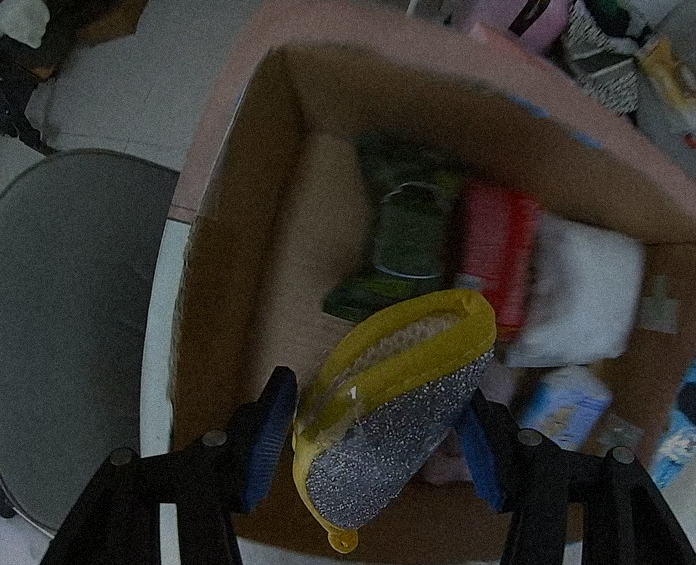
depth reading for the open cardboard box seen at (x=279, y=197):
22 centimeters
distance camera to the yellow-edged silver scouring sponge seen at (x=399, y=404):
9 centimeters
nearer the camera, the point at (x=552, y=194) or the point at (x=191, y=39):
the point at (x=552, y=194)
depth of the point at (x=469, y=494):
21 centimeters
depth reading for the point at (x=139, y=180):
24 centimeters
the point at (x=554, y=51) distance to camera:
58 centimeters
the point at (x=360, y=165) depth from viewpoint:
21 centimeters
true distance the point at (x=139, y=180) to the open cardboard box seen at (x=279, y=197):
14 centimeters
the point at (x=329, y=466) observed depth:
9 centimeters
